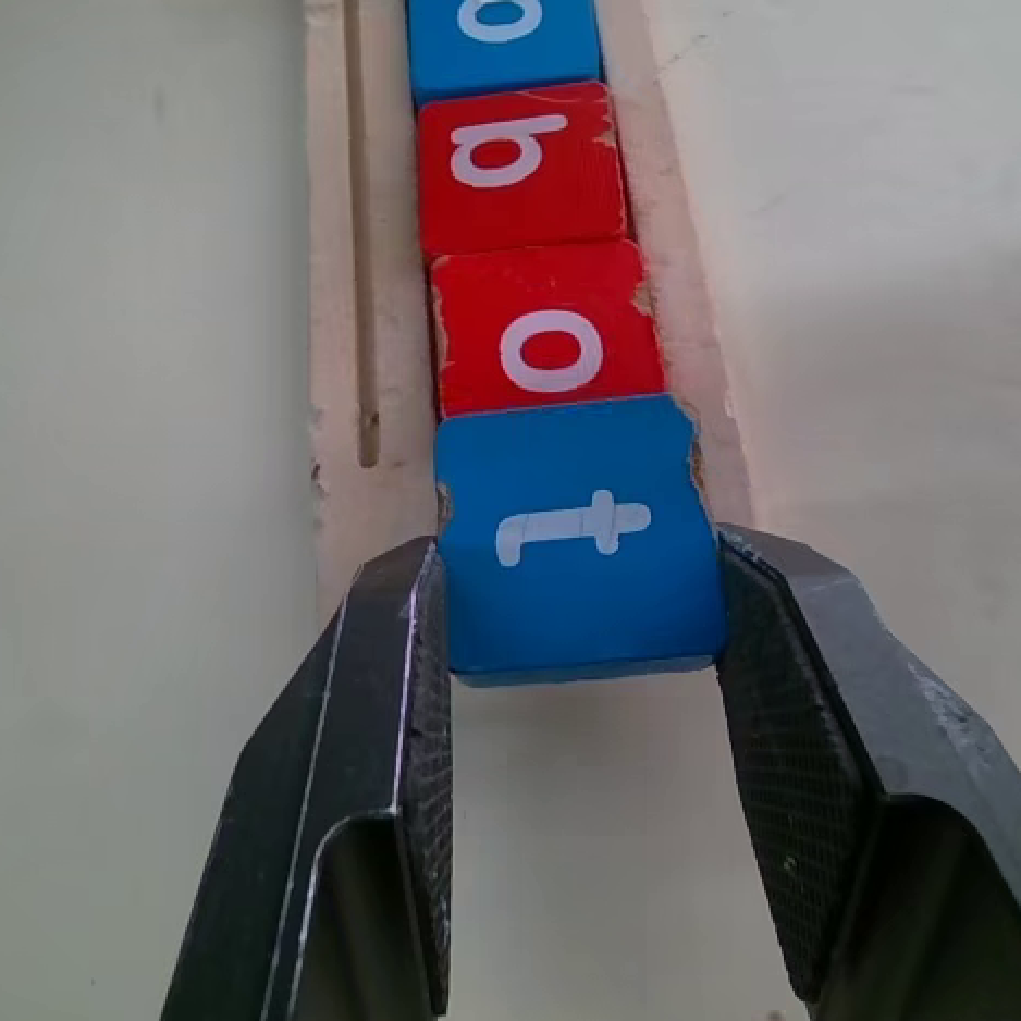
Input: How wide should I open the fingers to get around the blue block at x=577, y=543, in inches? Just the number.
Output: 1.1
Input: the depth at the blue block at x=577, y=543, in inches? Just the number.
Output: 3.7
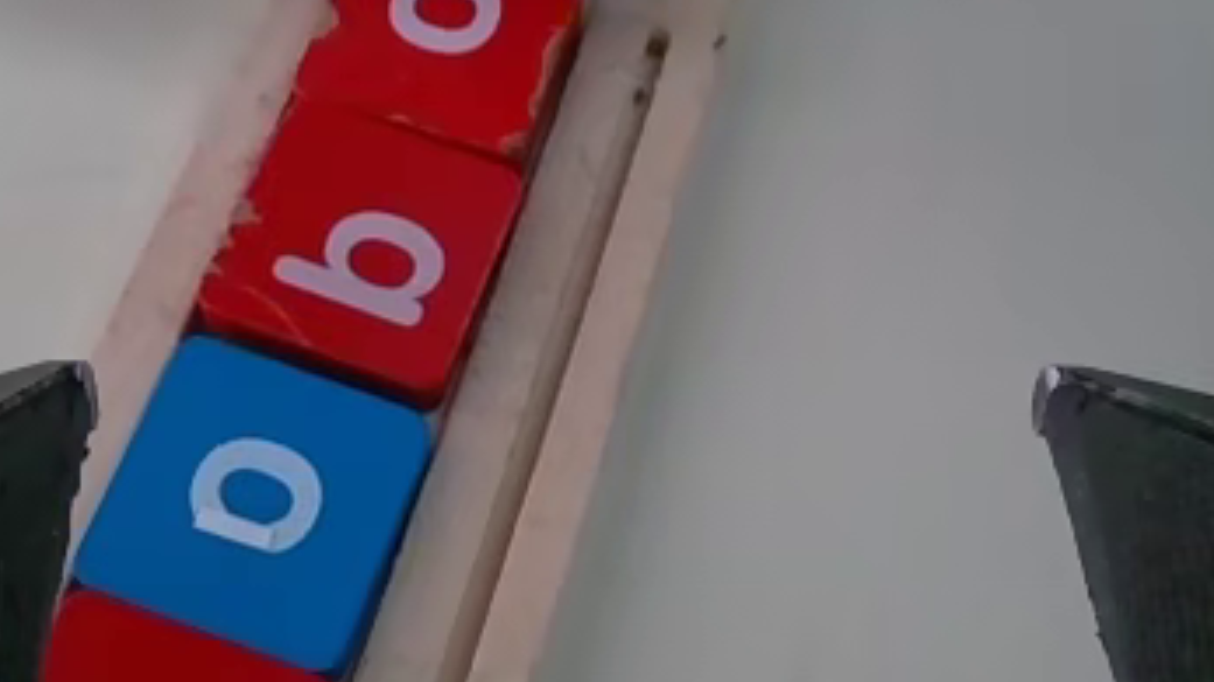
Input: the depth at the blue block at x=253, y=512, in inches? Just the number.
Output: 5.8
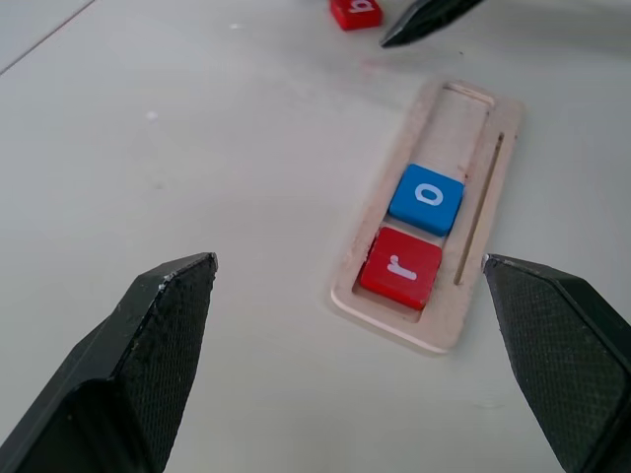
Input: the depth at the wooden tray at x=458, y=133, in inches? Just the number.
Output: 8.8
